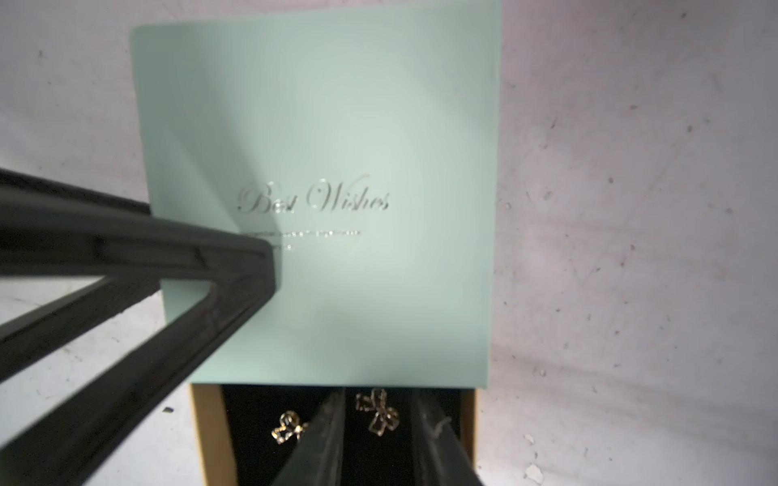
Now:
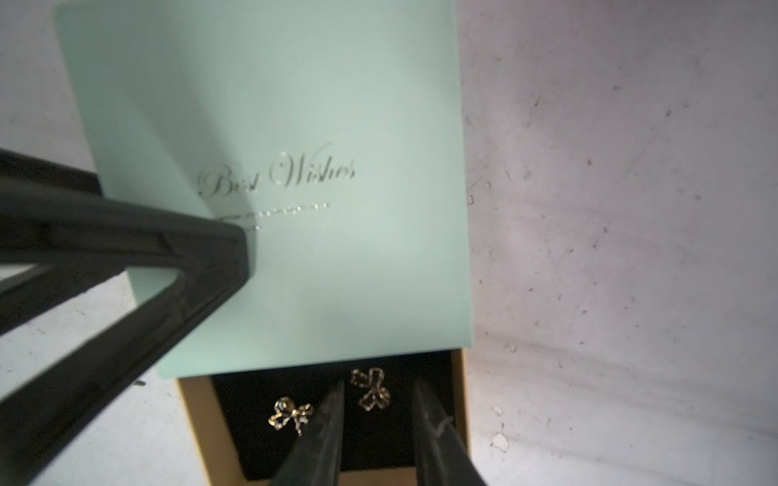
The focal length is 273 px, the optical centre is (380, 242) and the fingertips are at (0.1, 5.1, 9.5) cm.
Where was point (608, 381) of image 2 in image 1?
[648, 406]
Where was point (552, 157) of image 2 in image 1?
[572, 176]
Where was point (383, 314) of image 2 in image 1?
[407, 340]
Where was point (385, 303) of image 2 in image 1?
[408, 330]
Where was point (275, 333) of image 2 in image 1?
[296, 351]
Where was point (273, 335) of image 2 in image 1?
[294, 352]
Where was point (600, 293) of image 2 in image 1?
[632, 313]
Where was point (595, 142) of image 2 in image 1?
[616, 160]
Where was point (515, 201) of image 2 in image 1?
[537, 221]
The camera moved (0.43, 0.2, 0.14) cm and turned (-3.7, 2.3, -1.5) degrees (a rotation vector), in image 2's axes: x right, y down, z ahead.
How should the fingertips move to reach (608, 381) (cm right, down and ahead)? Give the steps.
Same point in image 1: (648, 406)
Lens distortion: small
Without the rotation = (648, 406) rotated by (3.7, -2.3, 1.5) degrees = (615, 384)
Disparity in x = 615 - 608 = 7 px, too small to triangulate
Estimated depth ≈ 11.4 cm
Right of the camera ≈ 9.6 cm
Down from the camera ≈ 5.4 cm
Offset = (right, down, depth) - fingertips = (9.6, 5.4, 11.4) - (0.1, 5.1, 9.5) = (9.5, 0.3, 1.9) cm
Between the fingers? no
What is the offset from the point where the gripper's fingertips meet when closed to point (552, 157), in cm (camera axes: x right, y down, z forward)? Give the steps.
Same point in image 1: (572, 176)
Lens distortion: small
Without the rotation = (572, 176) rotated by (3.7, -2.3, 1.5) degrees = (561, 164)
Disparity in x = 561 - 552 = 9 px, too small to triangulate
Estimated depth ≈ 9.9 cm
Right of the camera ≈ 6.3 cm
Down from the camera ≈ -2.9 cm
Offset = (right, down, depth) - fingertips = (6.3, -2.9, 9.9) - (0.1, 5.1, 9.5) = (6.2, -8.0, 0.4) cm
Between the fingers? no
